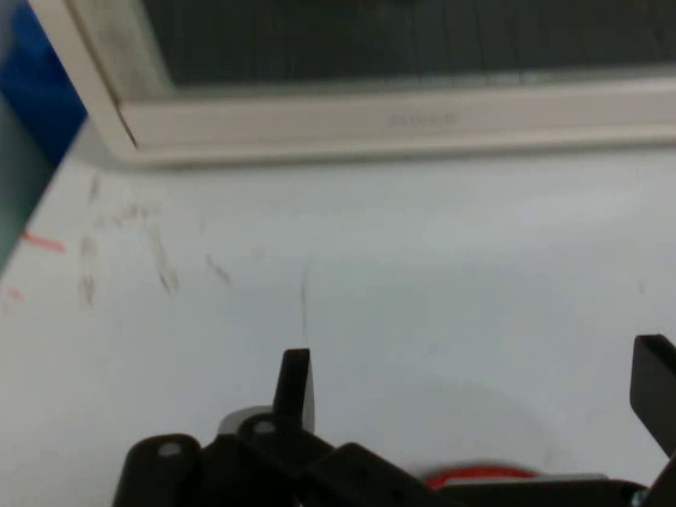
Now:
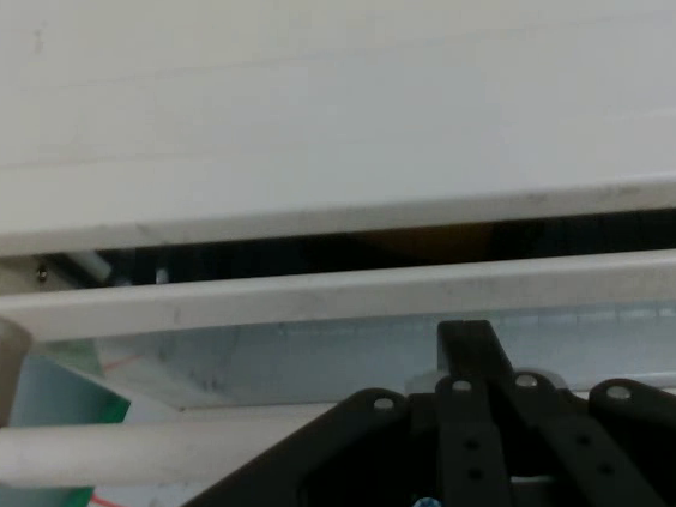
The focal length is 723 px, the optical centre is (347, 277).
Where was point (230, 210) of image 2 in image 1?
out of view
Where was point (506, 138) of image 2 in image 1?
out of view
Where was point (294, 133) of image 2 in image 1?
out of view
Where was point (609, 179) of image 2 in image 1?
out of view
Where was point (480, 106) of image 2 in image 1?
out of view
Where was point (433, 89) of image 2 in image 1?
out of view
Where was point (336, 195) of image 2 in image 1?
out of view
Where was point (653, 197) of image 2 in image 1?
out of view
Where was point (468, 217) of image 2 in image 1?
out of view
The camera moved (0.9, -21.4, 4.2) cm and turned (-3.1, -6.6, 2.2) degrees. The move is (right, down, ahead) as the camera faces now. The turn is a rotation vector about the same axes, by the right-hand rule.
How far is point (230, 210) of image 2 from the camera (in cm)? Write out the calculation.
In image 1: out of view, so can't triangulate
Estimated depth ≈ 21.2 cm
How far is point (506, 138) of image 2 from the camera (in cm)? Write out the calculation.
In image 1: out of view, so can't triangulate
Estimated depth ≈ 20.6 cm
